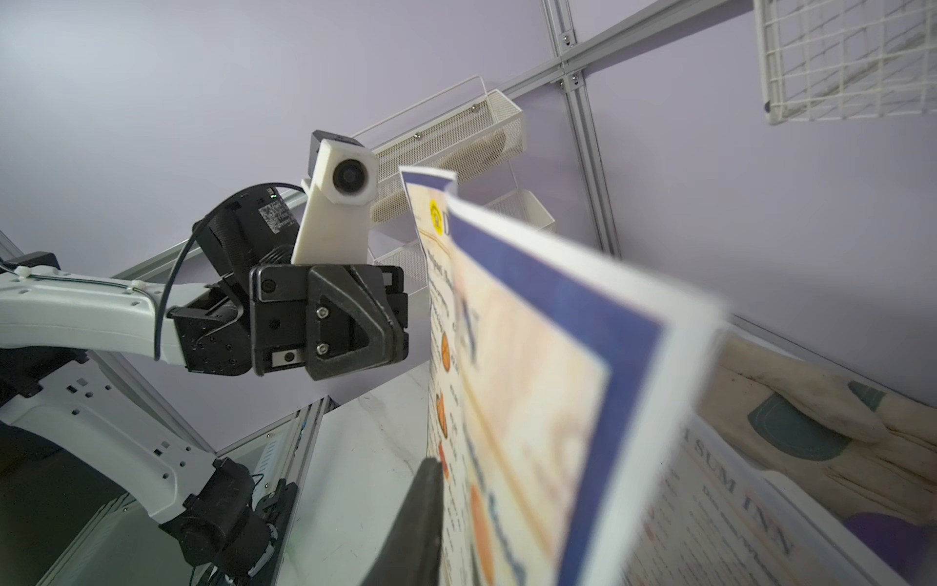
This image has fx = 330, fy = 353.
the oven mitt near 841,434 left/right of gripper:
right
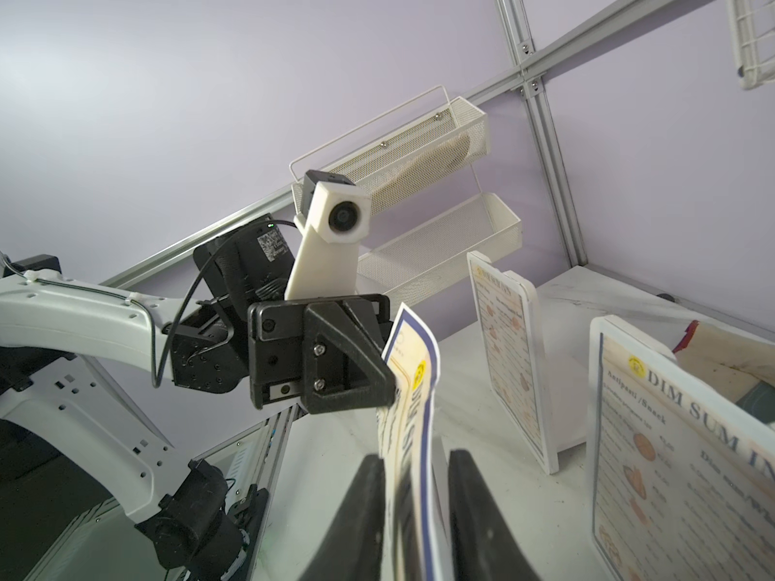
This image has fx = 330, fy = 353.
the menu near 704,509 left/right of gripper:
right
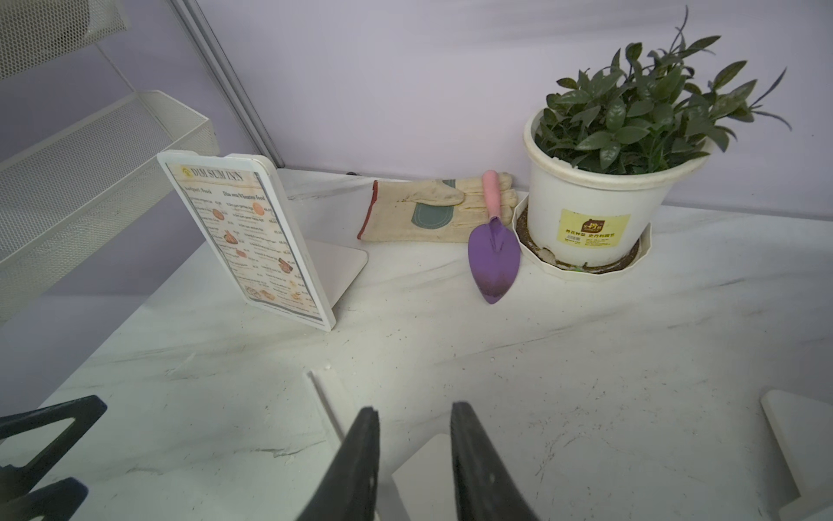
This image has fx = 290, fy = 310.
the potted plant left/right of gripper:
right
